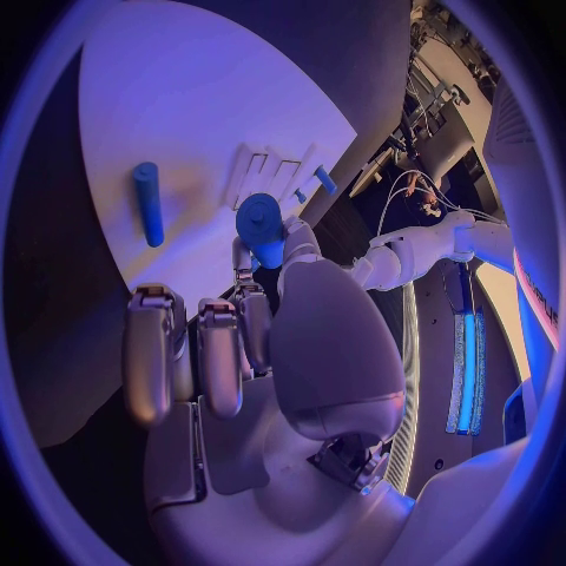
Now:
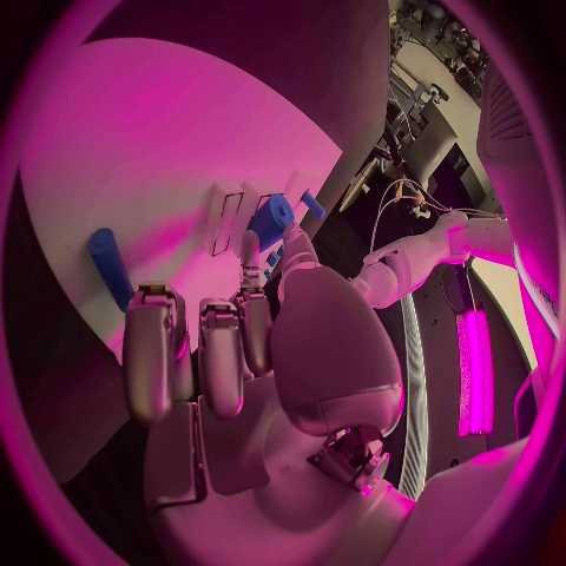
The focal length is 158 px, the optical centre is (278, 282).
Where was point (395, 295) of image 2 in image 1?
[397, 280]
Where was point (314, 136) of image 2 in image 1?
[332, 115]
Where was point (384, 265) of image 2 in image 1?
[389, 250]
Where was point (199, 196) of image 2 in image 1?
[230, 152]
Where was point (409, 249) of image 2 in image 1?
[415, 238]
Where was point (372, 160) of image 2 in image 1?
[386, 150]
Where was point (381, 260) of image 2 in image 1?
[387, 244]
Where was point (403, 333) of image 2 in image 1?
[402, 324]
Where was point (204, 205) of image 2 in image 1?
[232, 161]
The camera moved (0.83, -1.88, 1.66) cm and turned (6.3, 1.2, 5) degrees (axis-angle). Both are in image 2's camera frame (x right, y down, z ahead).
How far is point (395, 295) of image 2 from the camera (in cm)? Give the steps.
Match in image 1: (397, 280)
Lens distortion: too large to triangulate
Depth by eye ≈ 31.6 cm
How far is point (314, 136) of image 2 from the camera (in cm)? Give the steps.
Match in image 1: (332, 115)
Lens distortion: too large to triangulate
Depth by eye ≈ 15.7 cm
